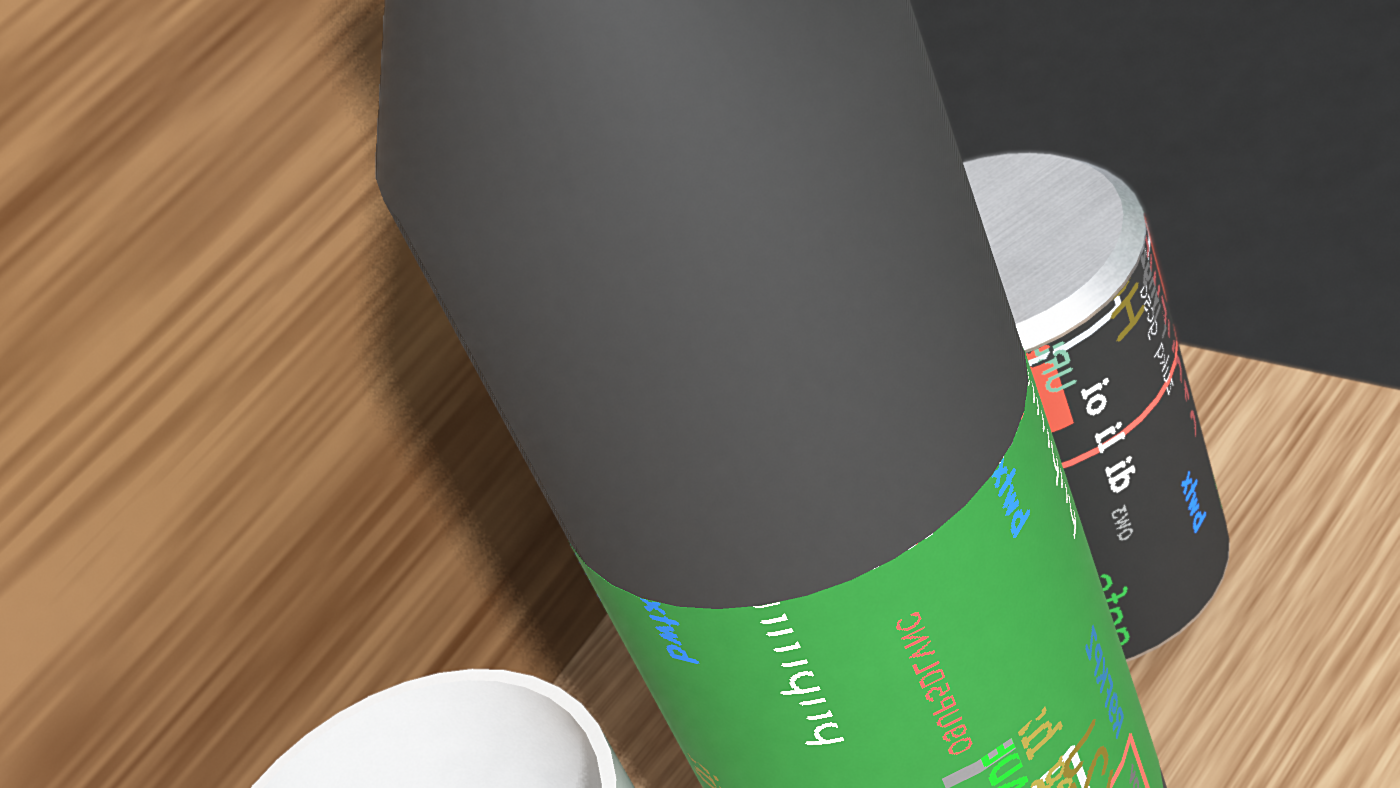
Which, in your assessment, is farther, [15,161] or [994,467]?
[15,161]

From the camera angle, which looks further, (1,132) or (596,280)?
(1,132)

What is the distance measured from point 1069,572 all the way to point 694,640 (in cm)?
7.1

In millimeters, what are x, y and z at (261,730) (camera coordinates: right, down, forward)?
(-104, 80, 492)

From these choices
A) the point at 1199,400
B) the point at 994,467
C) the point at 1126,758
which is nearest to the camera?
the point at 994,467

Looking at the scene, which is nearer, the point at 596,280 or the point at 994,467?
the point at 596,280

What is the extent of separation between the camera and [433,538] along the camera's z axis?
52.6cm

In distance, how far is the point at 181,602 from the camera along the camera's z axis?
468 mm

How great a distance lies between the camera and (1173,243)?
2095 mm

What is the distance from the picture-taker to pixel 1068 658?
0.374 meters

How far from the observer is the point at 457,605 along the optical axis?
537 millimetres

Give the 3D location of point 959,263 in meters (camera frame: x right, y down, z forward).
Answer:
(0.041, -0.021, 0.327)

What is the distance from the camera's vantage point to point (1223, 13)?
93.36 inches

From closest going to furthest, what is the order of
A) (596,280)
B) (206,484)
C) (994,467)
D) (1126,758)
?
(596,280) < (994,467) < (1126,758) < (206,484)

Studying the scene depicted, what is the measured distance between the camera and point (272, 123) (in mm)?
467

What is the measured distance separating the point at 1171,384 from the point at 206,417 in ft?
0.716

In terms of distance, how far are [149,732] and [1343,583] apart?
0.283 metres

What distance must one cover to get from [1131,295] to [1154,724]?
0.108m

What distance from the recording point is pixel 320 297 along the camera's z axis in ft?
1.593

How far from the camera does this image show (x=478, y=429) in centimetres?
53.3

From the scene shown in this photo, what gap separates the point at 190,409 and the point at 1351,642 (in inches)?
10.77

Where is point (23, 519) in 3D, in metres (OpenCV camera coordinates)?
(-0.141, 0.026, 0.432)

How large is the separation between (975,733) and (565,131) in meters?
0.139
